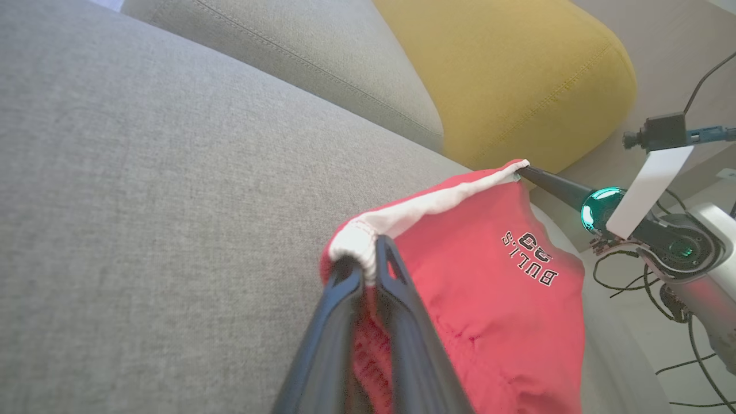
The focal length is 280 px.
Question: Depth of the spot at pixel [106, 45] from the viewer in mm?
Answer: 137 mm

Question: For my depth test, please say which of the spot at pixel [319, 241] and the yellow cushion at [517, 74] is the farther object.
Answer: the yellow cushion at [517, 74]

Question: Which would the camera see as farther away: the spot at pixel [341, 202] or the spot at pixel [360, 28]?
Answer: the spot at pixel [360, 28]

Question: From the camera, how far is the spot at pixel [608, 151] in mm?
Answer: 680 mm

Question: camera-to-spot at pixel [356, 60] minus camera-to-spot at pixel [121, 301] in mm?
Answer: 381 mm

Question: What distance is there between the yellow cushion at [517, 74] and the spot at pixel [360, 28] in mm?
Answer: 332 mm

